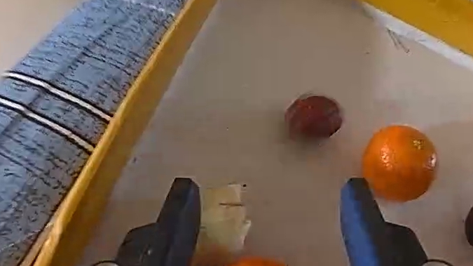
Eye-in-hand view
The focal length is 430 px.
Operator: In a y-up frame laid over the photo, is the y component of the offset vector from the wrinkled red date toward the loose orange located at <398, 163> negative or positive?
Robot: negative
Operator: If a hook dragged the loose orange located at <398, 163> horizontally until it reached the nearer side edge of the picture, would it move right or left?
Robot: right
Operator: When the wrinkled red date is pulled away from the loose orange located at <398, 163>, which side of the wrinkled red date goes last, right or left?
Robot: right
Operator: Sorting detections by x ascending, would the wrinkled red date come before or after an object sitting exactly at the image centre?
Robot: after
